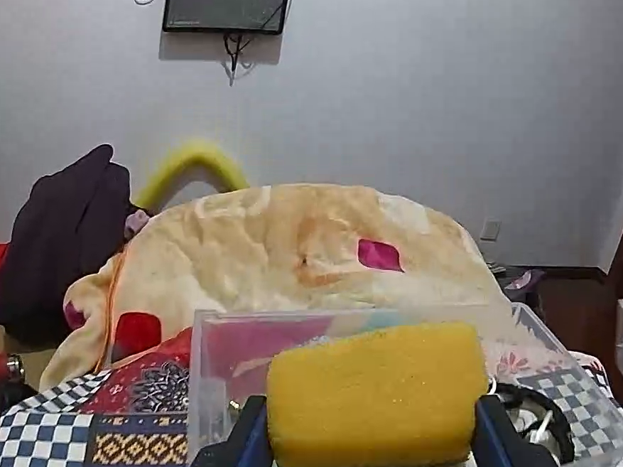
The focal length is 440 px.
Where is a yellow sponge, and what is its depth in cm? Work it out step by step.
Location: (388, 399)
Opposite edges: (267, 407), (484, 392)
Apparent size = √((484 − 267)² + (407 − 392)²) = 218 px
Physical size ≈ 5.6 cm
Depth = focal length × physical size ÷ apparent size = 440 × 5.6 ÷ 218 = 11.3 cm
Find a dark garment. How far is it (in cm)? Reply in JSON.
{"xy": [73, 215], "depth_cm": 66.4}
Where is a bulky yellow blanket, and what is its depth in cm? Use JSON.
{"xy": [274, 248], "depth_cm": 75.6}
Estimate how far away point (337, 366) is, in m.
0.112
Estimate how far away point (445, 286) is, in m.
0.780
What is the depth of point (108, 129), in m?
1.211
